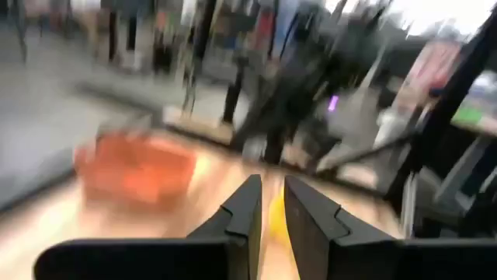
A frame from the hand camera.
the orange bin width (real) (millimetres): 205
